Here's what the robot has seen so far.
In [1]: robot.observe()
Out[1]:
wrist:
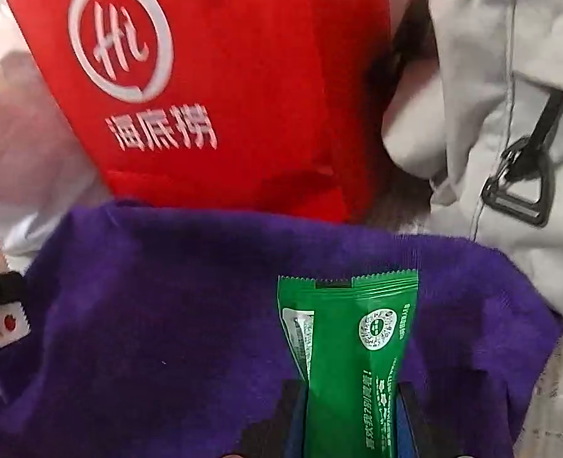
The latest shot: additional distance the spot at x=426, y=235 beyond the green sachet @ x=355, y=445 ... 3.5 inches
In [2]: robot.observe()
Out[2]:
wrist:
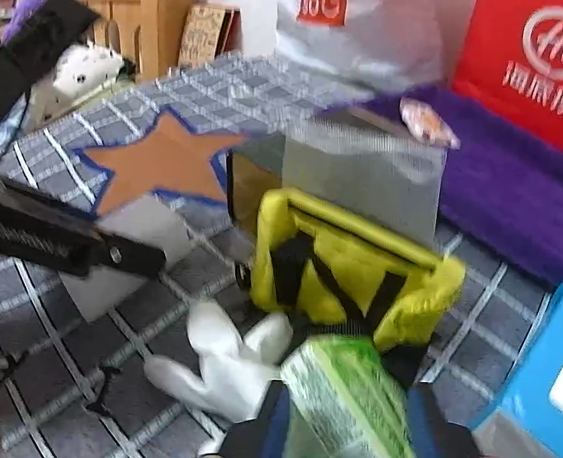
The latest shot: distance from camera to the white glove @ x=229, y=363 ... 5.6 inches
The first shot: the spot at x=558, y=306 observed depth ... 6.1 inches
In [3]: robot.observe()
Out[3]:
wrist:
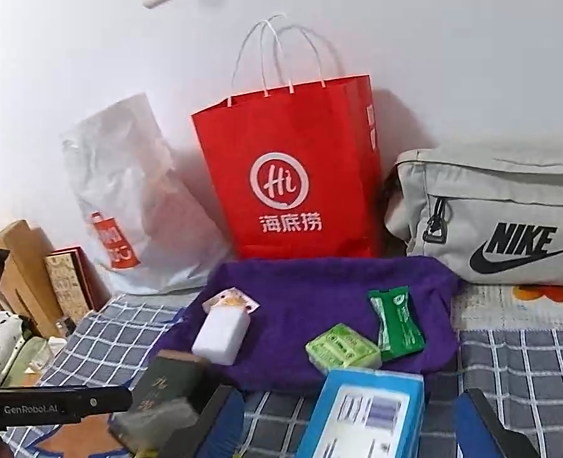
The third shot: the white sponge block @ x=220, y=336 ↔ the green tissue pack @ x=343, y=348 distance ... 6.2 inches
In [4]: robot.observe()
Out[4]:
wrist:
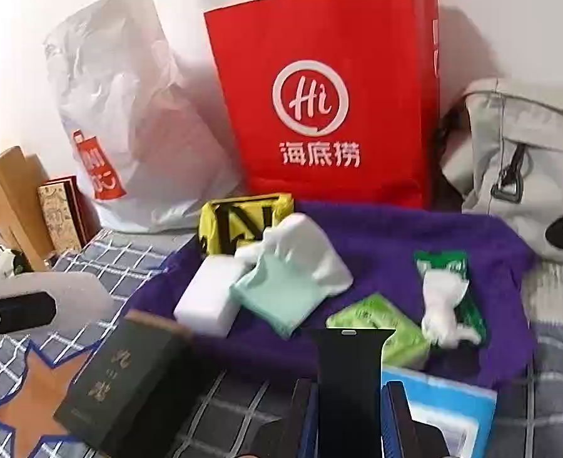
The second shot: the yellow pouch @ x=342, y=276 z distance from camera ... 7.3 inches
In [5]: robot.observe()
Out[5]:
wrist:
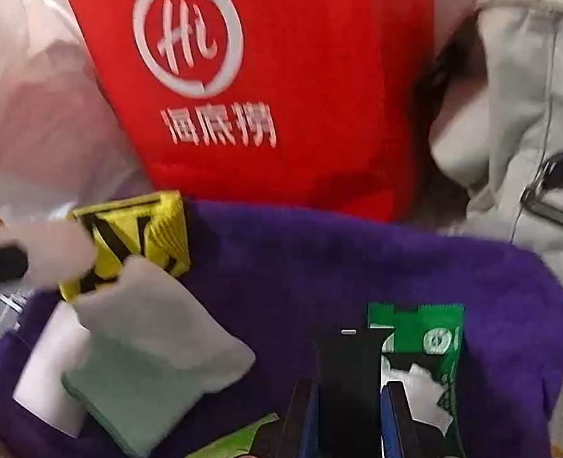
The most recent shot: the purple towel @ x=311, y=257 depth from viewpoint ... 9.5 inches
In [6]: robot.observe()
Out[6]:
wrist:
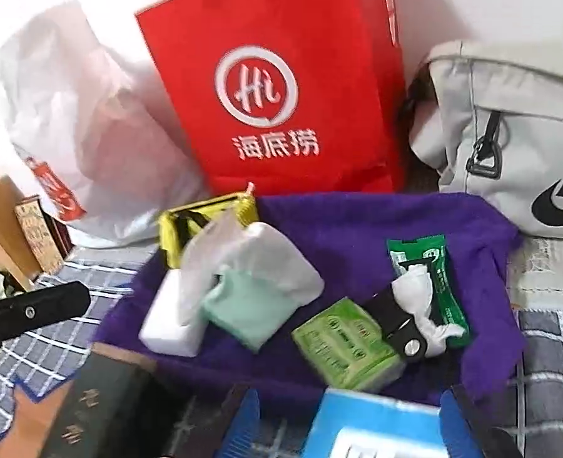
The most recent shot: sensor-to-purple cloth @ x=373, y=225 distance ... 14.6 inches
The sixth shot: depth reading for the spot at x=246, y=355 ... 12.1 inches
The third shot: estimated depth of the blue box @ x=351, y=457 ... 10.0 inches
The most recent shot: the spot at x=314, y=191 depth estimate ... 16.1 inches
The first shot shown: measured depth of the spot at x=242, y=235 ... 9.0 inches
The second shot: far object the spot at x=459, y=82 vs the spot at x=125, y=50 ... The spot at x=125, y=50
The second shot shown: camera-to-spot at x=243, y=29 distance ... 32.0 inches
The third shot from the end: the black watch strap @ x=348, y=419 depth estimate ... 4.1 inches
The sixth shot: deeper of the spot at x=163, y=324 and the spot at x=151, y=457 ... The spot at x=163, y=324
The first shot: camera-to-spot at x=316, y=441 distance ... 3.7 inches
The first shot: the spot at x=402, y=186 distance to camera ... 10.3 inches
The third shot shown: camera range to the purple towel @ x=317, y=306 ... 20.1 inches
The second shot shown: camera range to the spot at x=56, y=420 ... 6.2 inches
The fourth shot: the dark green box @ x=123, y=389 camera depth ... 9.7 inches
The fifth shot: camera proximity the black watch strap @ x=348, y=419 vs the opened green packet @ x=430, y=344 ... The black watch strap
